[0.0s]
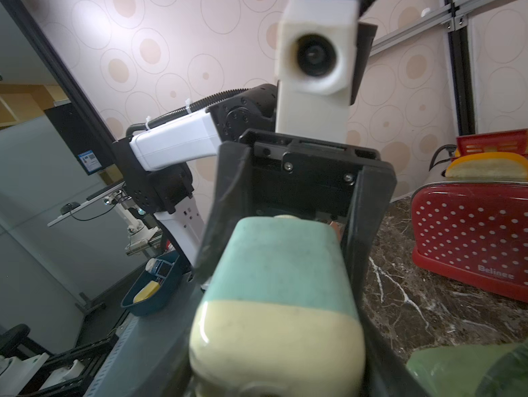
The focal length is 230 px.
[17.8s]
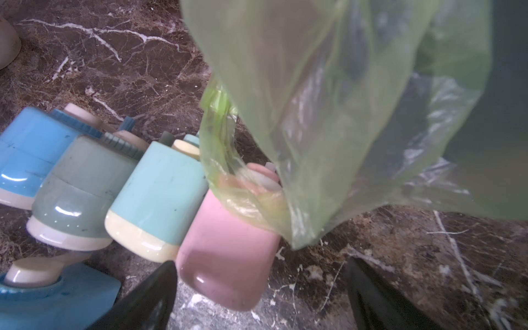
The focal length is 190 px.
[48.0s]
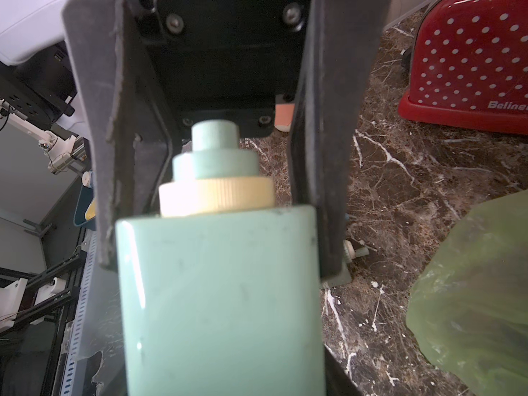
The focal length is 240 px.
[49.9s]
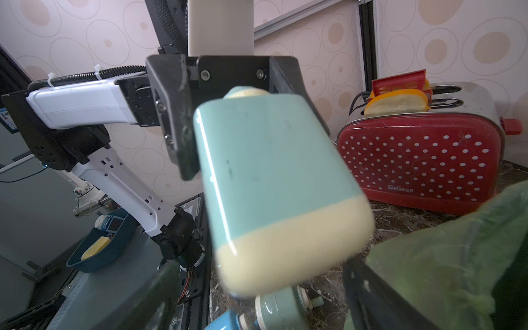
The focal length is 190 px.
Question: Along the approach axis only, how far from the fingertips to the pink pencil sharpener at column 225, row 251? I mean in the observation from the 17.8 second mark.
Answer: Approximately 0.9 cm

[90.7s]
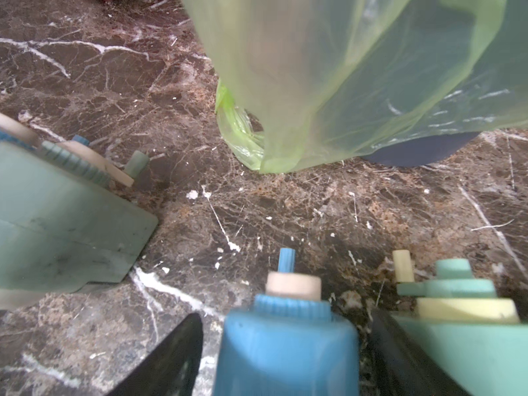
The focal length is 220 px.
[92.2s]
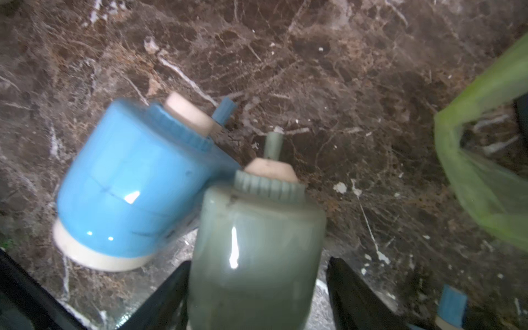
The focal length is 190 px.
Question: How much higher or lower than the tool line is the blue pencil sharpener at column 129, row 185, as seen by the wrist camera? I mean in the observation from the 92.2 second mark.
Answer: Up: 4.8 cm

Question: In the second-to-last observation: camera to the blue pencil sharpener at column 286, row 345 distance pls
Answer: Approximately 7.1 cm

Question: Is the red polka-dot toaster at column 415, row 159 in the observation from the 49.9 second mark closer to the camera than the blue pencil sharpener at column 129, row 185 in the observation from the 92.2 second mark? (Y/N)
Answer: N

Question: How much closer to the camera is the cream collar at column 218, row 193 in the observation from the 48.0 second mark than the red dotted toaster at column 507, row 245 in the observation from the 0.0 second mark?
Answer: 27.9 cm

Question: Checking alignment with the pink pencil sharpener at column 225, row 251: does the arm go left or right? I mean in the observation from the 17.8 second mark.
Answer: Left

